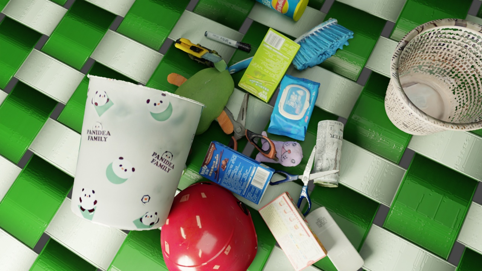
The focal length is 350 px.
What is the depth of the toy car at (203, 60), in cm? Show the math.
Edges: (188, 55), (214, 66)
True size across the view ≈ 7.2 cm
Apparent size = sqrt((214 - 188)^2 + (66 - 55)^2) = 28 px
Depth = focal length * true size / apparent size = 350 * 7.2 / 28 = 90.0 cm
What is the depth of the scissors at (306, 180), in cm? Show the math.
Edges: (315, 145), (278, 184)
True size across the view ≈ 11.7 cm
Apparent size = sqrt((315 - 278)^2 + (184 - 145)^2) = 54 px
Depth = focal length * true size / apparent size = 350 * 11.7 / 54 = 75.8 cm
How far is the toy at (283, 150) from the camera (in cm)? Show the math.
Edges: (256, 154), (302, 157)
True size across the view ≈ 10.7 cm
Apparent size = sqrt((302 - 256)^2 + (157 - 154)^2) = 46 px
Depth = focal length * true size / apparent size = 350 * 10.7 / 46 = 81.4 cm
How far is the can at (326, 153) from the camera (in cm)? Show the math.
Edges: (330, 120), (324, 186)
True size across the view ≈ 15.3 cm
Apparent size = sqrt((330 - 324)^2 + (186 - 120)^2) = 66 px
Depth = focal length * true size / apparent size = 350 * 15.3 / 66 = 81.1 cm
